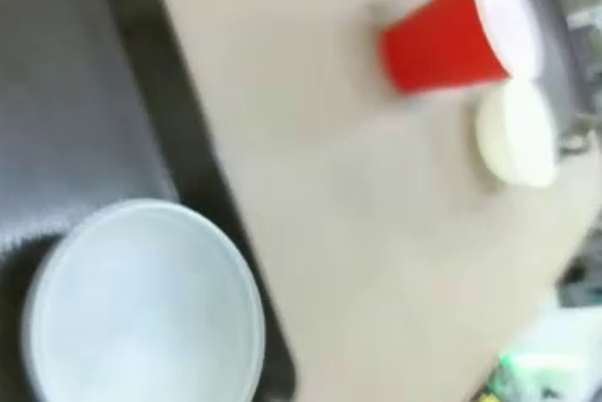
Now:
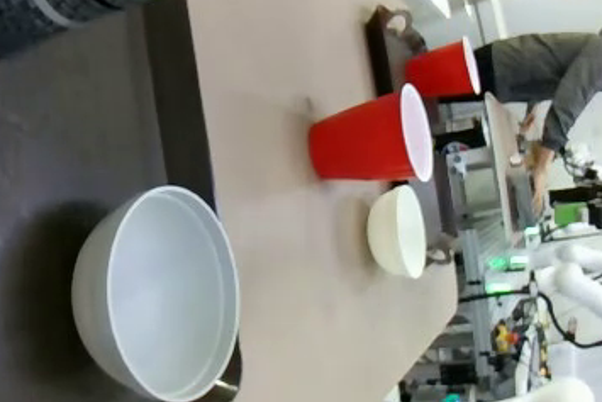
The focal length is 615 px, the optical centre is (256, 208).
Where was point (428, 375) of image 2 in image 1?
[599, 247]
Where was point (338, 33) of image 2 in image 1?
out of view
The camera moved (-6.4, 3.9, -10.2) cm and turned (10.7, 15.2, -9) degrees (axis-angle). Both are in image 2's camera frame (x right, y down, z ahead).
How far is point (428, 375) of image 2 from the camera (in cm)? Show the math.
Match in image 1: (599, 247)
Lens distortion: too large to triangulate
Depth ≈ 255.1 cm
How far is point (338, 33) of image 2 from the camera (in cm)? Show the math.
Match in image 1: out of view, so can't triangulate
Depth ≈ 69.7 cm
